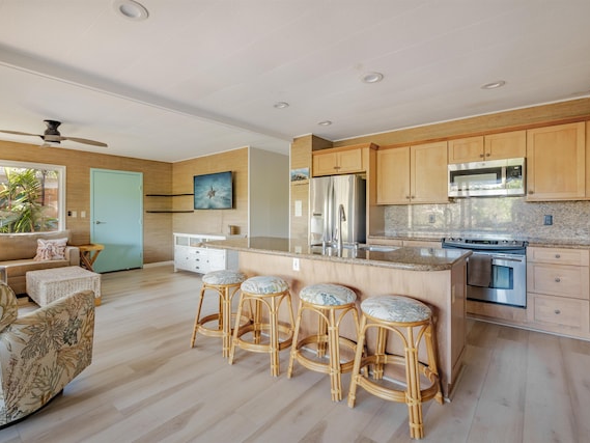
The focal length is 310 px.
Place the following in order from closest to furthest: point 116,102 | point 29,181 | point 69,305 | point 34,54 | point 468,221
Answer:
point 69,305, point 34,54, point 116,102, point 468,221, point 29,181

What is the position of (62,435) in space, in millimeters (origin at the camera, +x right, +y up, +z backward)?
(-1260, -1158, -1621)

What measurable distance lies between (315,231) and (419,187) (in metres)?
1.51

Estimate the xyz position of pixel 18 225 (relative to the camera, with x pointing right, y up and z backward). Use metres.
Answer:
(-4.73, -0.07, -5.08)

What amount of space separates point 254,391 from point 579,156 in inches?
148

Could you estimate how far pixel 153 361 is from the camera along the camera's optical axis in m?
2.45

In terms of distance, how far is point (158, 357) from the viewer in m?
2.52

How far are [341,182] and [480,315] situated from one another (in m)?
2.27

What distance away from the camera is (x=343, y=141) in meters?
5.05

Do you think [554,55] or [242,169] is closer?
[554,55]

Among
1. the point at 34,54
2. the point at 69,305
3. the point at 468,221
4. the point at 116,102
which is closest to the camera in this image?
the point at 69,305

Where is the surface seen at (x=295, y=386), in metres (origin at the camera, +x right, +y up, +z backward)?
(0.00, -1.14, -2.15)

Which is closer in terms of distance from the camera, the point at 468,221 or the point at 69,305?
the point at 69,305

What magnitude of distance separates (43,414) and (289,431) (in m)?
1.47

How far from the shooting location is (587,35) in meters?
2.22

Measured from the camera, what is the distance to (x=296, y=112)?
3721 mm

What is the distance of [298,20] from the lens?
77.2 inches

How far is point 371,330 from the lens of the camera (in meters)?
2.36

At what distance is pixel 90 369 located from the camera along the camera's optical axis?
2287mm

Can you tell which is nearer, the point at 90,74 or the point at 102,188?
the point at 90,74

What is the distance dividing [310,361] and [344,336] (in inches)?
17.5

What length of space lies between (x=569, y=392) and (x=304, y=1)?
3016mm

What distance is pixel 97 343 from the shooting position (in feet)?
9.04
